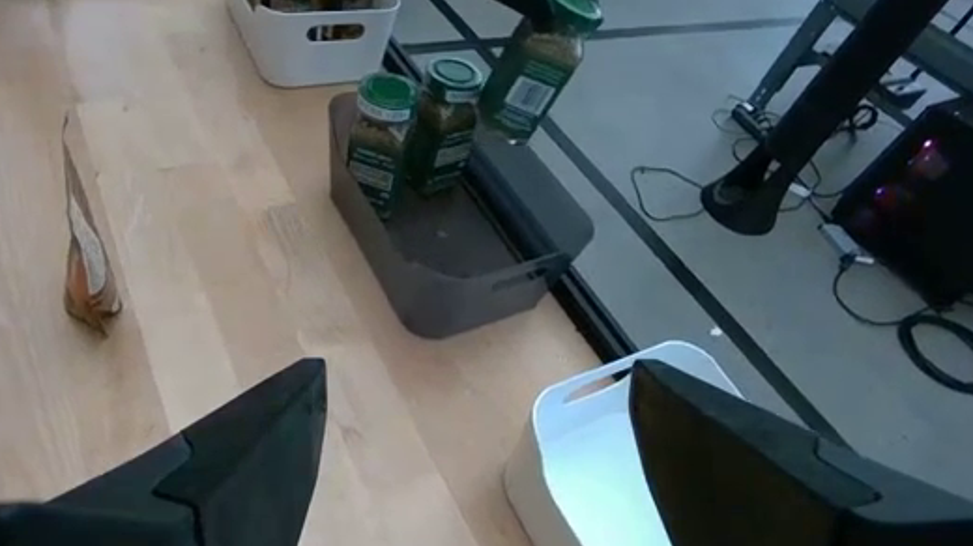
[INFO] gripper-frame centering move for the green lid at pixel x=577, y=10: right: 9 cm, then up: 8 cm
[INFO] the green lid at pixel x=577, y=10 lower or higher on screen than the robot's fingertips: higher
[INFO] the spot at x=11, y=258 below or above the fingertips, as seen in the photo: above
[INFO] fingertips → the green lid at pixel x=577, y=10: 36 cm
